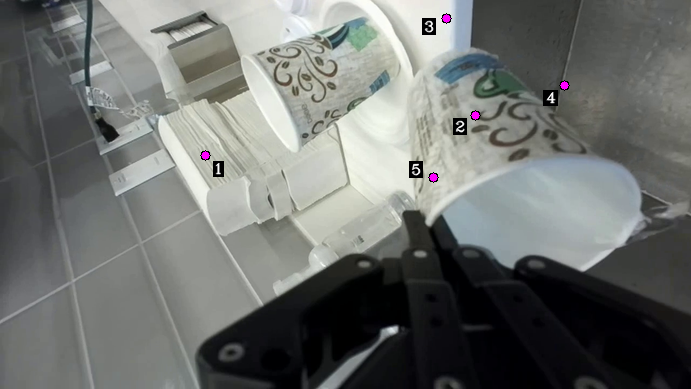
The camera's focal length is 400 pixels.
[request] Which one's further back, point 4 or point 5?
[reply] Point 4.
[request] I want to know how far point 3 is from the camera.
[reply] 10.8 inches from the camera.
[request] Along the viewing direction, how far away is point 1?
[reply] It's 20.8 inches away.
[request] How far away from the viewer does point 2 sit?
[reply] It's 6.5 inches away.
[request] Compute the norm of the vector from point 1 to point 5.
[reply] Best guess: 17.0 inches.
